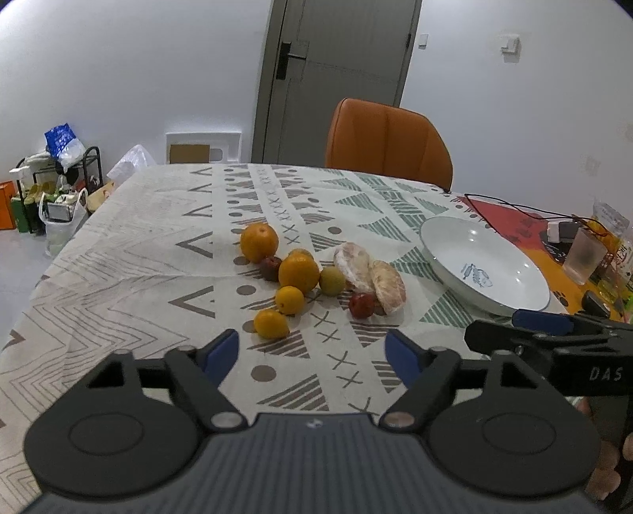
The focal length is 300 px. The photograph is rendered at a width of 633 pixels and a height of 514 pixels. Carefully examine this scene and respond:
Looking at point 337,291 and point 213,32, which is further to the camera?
point 213,32

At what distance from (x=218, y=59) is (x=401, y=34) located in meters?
1.10

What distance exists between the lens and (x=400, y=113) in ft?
2.81

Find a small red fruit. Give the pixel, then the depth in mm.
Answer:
(361, 305), 256 mm

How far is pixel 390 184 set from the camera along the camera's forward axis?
0.59 metres

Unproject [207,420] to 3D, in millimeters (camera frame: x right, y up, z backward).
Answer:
(-24, -36, -58)

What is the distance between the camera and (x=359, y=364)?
0.22 m

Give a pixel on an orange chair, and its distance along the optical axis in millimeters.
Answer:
[390,144], 864 millimeters

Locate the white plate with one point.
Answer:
(447, 257)

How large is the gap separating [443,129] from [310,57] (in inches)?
32.97

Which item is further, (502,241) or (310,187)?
(310,187)

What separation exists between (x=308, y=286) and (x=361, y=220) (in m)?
0.19

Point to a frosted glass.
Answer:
[585,257]

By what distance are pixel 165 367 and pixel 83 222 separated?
167.7 centimetres

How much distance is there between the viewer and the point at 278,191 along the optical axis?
0.46 meters

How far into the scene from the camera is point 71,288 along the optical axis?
0.712ft

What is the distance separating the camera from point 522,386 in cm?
7.0

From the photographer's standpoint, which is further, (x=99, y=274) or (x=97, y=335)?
(x=99, y=274)

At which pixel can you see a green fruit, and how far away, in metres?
(332,280), 0.276 metres

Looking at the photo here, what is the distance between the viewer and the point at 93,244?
10.79 inches

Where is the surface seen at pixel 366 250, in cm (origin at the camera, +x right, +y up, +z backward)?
(6.4, 1.6, -35.6)

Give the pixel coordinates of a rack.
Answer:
(59, 185)

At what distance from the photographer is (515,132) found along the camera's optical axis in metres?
0.86
